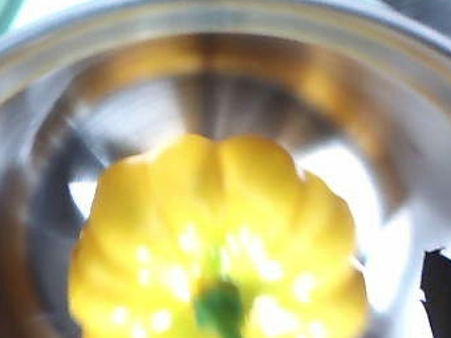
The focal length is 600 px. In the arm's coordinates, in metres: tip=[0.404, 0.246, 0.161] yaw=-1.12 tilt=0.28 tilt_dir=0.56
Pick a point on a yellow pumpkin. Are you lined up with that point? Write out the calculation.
Yellow pumpkin: at (214, 279)
Where the gripper would land: (204, 251)
Gap right in the picture ≈ 0.002 m
Gap up in the picture ≈ -0.007 m
Picture right, in the arm's axes = (cos(yaw), sin(yaw)) = (cos(-1.12), sin(-1.12)) = (0.436, -0.900)
Picture up, in the arm's axes = (-sin(yaw), cos(yaw)) = (0.900, 0.436)
Move = gap right × picture right + gap up × picture up = 0.002 × (0.436, -0.900) + (-0.007) × (0.900, 0.436) = (-0.005, -0.005) m
New position = tip + move = (0.404, 0.246) + (-0.005, -0.005) = (0.399, 0.241) m
Length of the move = √((-0.005)² + (-0.005)²) = 0.007 m
Lined up (within 0.02 m)? 0.007 < 0.02, so yes
